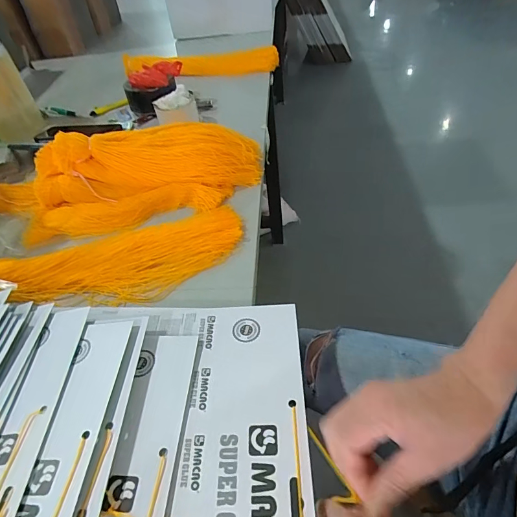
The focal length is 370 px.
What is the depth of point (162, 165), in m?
0.560
